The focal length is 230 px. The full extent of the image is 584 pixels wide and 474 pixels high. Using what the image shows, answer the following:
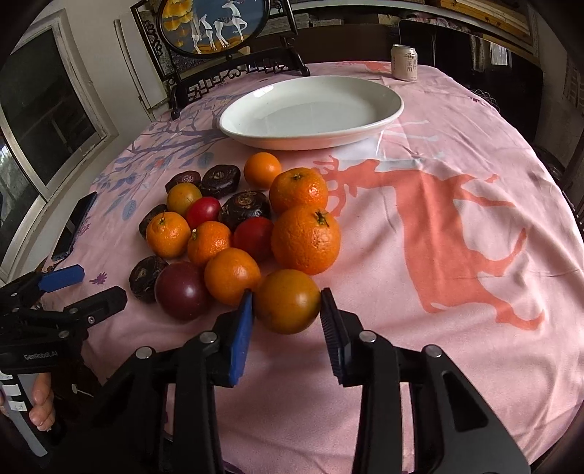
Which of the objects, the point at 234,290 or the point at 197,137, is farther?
the point at 197,137

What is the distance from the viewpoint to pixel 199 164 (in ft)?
0.90

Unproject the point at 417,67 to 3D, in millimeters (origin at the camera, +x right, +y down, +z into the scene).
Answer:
(390, -519, 447)

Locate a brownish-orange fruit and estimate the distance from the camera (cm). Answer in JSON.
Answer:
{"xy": [287, 306], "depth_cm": 10.3}

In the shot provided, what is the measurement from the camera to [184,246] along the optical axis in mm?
173

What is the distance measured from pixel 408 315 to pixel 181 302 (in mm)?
138

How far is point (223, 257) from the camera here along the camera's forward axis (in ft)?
0.44

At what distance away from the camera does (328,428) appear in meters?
0.08

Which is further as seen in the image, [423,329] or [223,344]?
[423,329]

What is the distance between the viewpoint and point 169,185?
8.39 inches

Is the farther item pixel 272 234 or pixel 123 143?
pixel 123 143

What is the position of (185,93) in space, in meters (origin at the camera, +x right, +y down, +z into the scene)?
(-0.300, -0.420, 0.499)

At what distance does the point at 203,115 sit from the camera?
0.42 metres

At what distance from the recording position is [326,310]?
9.8cm

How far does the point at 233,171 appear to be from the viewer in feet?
0.70

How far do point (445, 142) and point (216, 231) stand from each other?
0.27 metres

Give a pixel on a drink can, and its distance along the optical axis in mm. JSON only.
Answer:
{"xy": [404, 61], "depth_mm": 336}

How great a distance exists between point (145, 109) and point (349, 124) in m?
1.55

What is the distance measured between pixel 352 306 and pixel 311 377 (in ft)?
0.16
